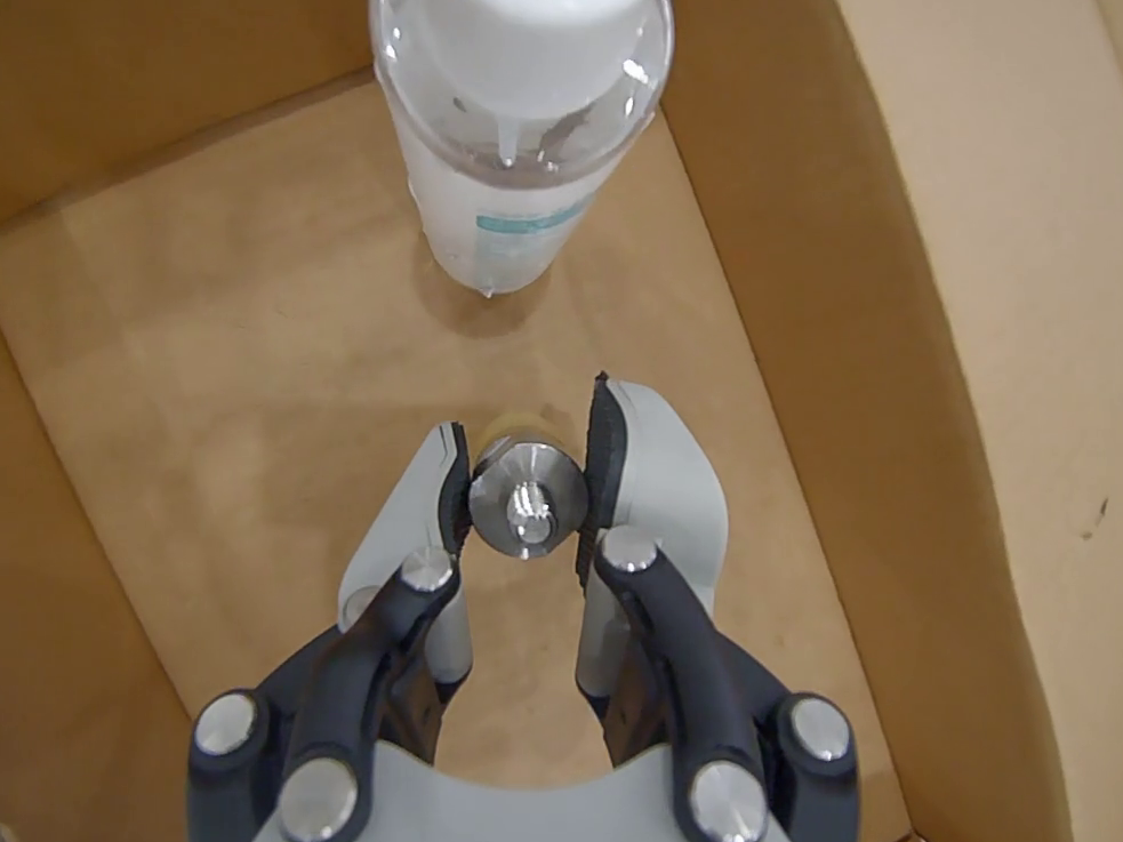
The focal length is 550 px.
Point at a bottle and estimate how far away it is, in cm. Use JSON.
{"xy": [521, 130], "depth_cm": 6.7}
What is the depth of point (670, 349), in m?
0.170
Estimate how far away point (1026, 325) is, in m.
0.123
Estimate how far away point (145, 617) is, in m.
0.156
